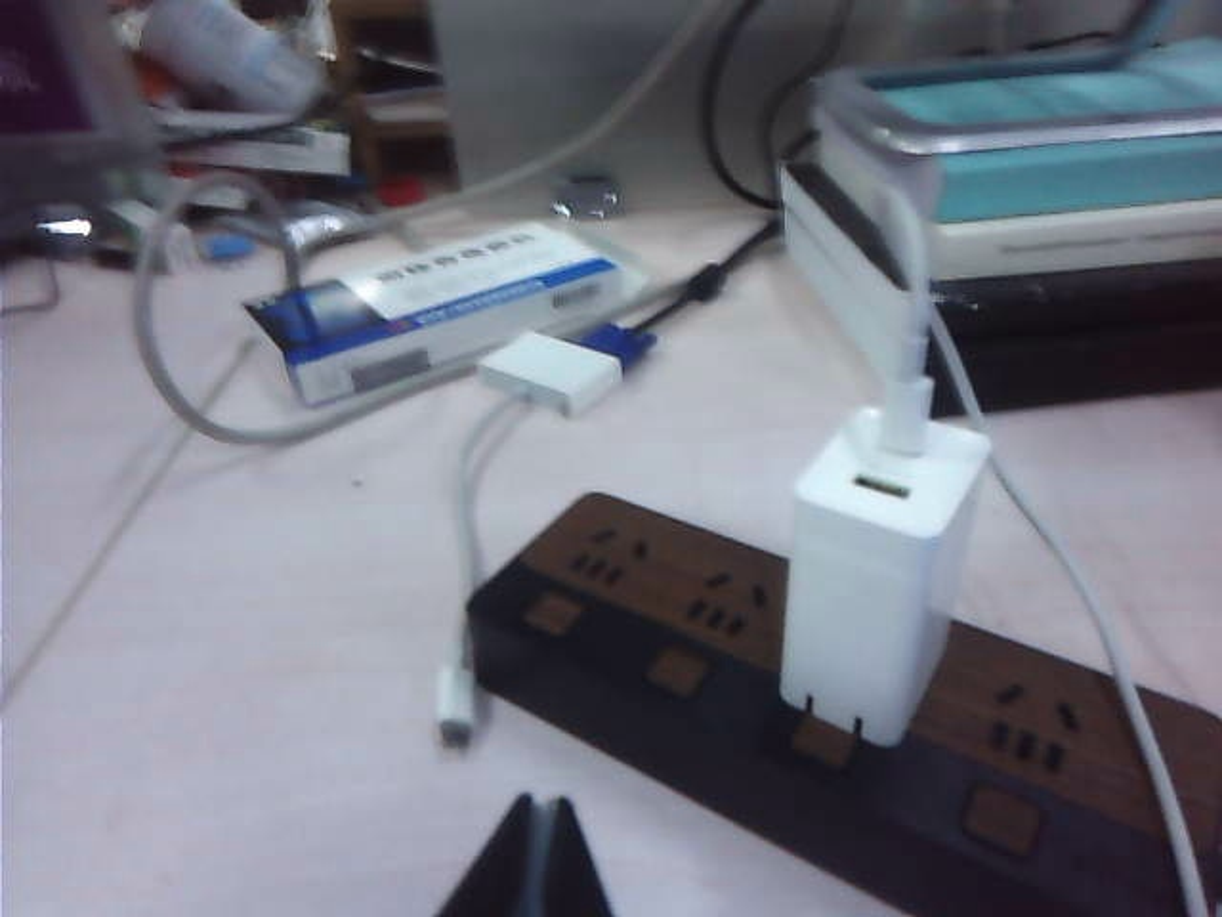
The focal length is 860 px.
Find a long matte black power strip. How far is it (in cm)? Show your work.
Position in the image: (726, 688)
Edges: (470, 602), (1171, 852)
Size in the image = sqrt((1171 - 470)^2 + (852 - 602)^2) = 744 px
True size: about 18.7 cm
Distance from the camera = focal length * true size / size in the image = 860 * 18.7 / 744 = 21.6 cm
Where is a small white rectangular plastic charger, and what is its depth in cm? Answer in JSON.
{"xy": [881, 572], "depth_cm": 18.7}
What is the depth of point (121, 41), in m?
0.572
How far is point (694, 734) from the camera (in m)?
0.224
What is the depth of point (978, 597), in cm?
29.8
